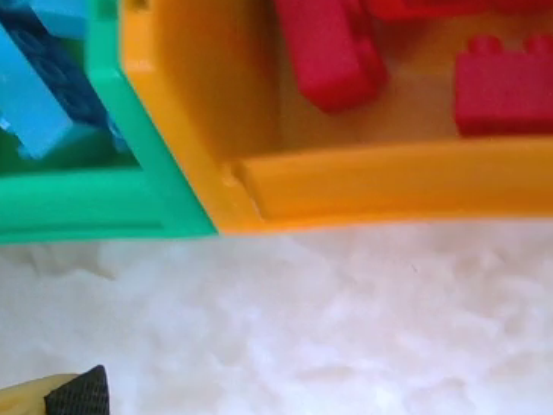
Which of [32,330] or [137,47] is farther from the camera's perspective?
[32,330]

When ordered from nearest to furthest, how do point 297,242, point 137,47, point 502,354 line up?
point 137,47 < point 502,354 < point 297,242

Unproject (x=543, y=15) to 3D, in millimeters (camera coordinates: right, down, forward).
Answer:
(84, -61, 177)

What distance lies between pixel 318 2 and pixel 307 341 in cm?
11.3

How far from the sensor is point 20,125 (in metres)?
0.212

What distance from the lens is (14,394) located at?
0.295 ft

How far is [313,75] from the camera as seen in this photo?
0.174 metres

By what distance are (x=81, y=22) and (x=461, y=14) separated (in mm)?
113

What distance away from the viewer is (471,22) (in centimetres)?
18.9

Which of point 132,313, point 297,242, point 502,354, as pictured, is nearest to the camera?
point 502,354

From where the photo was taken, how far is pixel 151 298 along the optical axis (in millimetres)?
234

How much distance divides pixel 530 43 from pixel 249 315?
131 mm

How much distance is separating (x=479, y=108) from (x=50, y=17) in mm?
126

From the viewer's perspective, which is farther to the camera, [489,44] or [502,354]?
[502,354]

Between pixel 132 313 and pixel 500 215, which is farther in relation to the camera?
pixel 132 313

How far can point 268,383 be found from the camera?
8.47 inches

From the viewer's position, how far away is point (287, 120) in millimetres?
209

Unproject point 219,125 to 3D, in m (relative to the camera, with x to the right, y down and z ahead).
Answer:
(-0.015, -0.022, 0.165)

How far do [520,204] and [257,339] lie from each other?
0.352 ft

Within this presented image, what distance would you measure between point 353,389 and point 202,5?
5.18 inches

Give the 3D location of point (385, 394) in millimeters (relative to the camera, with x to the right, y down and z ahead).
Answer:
(36, 62, 199)

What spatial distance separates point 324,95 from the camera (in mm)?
181

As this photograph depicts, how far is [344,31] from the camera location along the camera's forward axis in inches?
6.71
